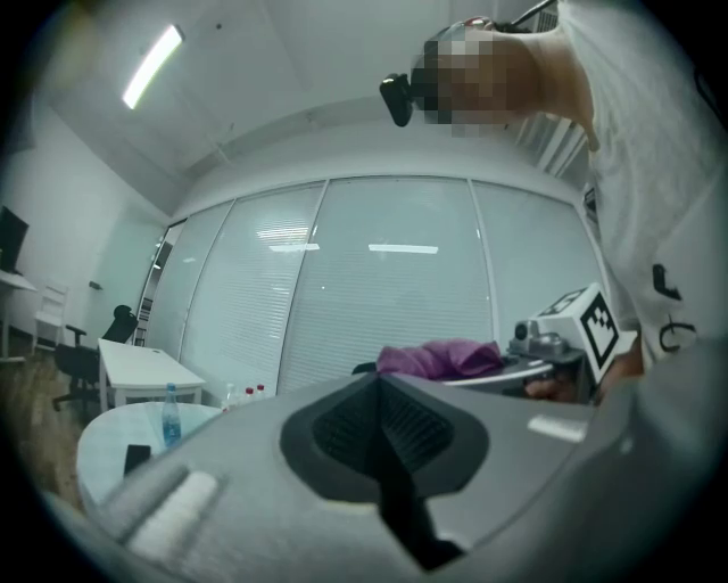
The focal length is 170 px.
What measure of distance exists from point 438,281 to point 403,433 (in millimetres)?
909

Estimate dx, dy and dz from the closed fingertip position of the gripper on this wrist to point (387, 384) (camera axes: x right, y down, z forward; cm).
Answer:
(0.4, 0.6, -1.1)

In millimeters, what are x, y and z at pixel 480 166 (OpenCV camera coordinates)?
(959, -1049, 1116)

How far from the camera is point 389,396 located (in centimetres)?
9.6

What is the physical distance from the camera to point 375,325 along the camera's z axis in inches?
34.45

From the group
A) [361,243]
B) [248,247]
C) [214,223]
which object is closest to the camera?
[361,243]

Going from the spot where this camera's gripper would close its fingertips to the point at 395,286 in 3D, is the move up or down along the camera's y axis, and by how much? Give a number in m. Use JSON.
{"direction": "up", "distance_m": 0.073}

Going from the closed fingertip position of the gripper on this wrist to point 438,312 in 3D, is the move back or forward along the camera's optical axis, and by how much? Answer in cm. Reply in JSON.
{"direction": "forward", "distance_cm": 74.1}

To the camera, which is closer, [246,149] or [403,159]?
[403,159]

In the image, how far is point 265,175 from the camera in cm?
149.3

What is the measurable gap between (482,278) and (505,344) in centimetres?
38.2

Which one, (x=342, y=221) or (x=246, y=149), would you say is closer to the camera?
(x=342, y=221)

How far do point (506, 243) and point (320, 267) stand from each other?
3.940 feet

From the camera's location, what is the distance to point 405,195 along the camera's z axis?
112.5cm

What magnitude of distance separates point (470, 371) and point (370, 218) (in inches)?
44.24

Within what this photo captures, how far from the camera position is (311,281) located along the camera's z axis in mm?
1009

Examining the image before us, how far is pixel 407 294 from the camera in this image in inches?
35.55

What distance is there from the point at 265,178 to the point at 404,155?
142.4cm

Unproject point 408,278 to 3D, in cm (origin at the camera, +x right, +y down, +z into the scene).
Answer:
(22.7, -6.4, 93.1)

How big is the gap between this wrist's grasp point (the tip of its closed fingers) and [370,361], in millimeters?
777

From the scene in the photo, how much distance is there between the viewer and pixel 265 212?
131.1 cm

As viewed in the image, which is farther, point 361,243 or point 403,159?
point 403,159

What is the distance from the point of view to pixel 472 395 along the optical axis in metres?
0.069

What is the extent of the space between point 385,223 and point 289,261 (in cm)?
67.9

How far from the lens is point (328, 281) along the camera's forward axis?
99.2 cm

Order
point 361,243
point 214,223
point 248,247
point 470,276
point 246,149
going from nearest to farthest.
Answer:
point 470,276
point 361,243
point 248,247
point 214,223
point 246,149

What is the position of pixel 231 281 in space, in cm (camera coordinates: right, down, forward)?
(-105.3, -6.2, 112.1)
